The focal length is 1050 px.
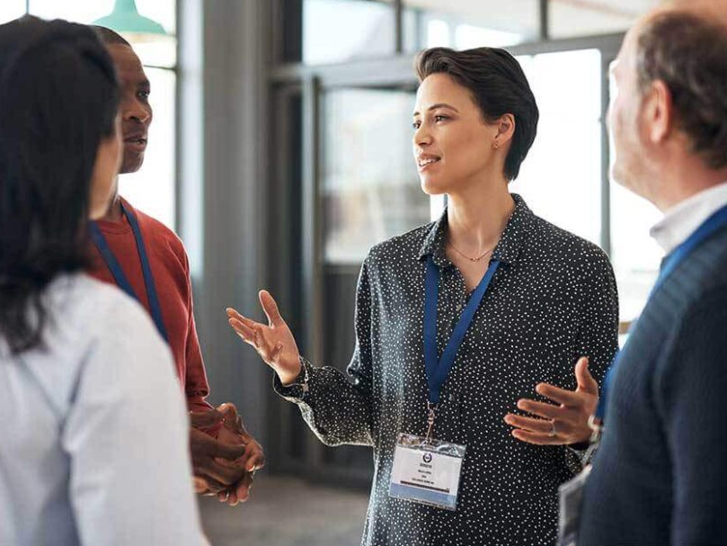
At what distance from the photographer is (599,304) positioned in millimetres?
2121

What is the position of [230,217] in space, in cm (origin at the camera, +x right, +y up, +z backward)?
(-82, 35, -651)

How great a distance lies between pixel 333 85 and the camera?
248 inches

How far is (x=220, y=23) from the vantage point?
6.43 metres

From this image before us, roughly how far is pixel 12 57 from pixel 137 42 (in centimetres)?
274

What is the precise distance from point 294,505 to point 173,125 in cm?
239

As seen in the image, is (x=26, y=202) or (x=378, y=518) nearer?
(x=26, y=202)

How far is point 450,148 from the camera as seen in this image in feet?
7.30

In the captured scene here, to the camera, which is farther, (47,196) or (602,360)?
(602,360)

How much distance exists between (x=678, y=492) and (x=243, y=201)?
5481mm

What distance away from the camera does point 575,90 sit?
5276 millimetres

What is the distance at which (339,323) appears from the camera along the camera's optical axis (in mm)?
6362

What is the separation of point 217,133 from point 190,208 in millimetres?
490

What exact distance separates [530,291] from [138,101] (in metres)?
0.89

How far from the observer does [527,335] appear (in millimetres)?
2086

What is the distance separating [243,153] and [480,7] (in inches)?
68.9

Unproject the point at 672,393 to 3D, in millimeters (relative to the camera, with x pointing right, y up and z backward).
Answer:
(354, -138, -1217)

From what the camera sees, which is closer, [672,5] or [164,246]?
[672,5]

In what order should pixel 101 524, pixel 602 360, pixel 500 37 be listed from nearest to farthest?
pixel 101 524 → pixel 602 360 → pixel 500 37

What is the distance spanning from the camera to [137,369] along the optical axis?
45.3 inches

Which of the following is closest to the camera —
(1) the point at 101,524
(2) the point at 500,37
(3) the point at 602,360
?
(1) the point at 101,524

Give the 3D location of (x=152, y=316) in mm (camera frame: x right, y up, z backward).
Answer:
(-401, -82, -1993)

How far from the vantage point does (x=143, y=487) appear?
115 centimetres
